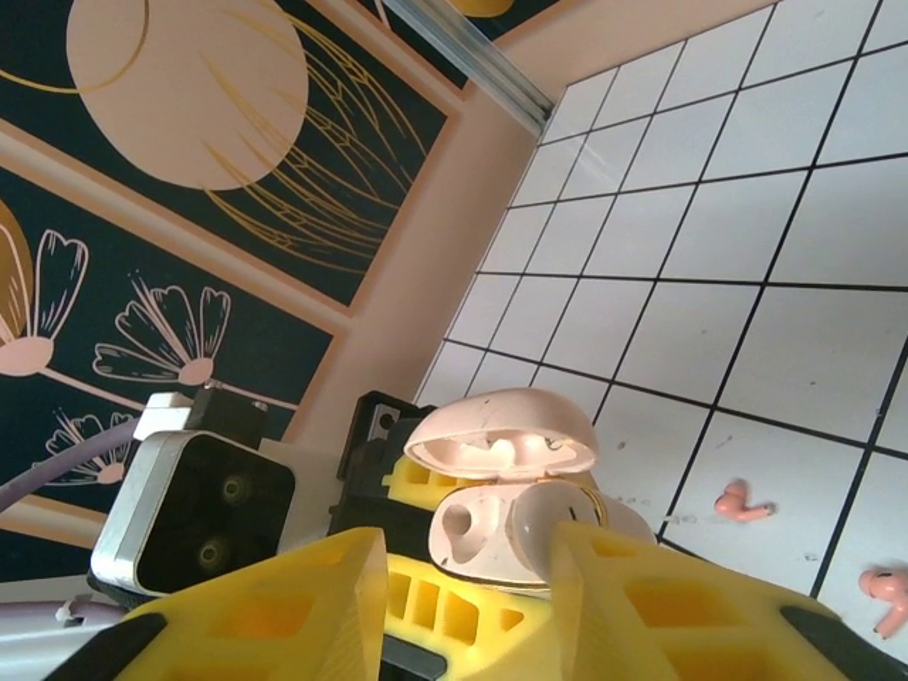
### Which way would a fan aimed from the lid at the pink earbud at 884,585 push the air, left or right as seen by the camera?
a. right
b. left
a. right

### Swiping the pink earbud at 884,585 away from the gripper: left or right, from the camera's view?
a. right
b. left
a. right

### If rows were numbered upward starting from the bottom edge, which of the lid or the pink earbud at 884,585 would be in a higher-numbered row?
a. the pink earbud
b. the lid
b. the lid

### Moving straight from the camera at a steady speed, which of the pink earbud at 884,585 or the lid would be reached sooner?
a. the lid
b. the pink earbud
a. the lid

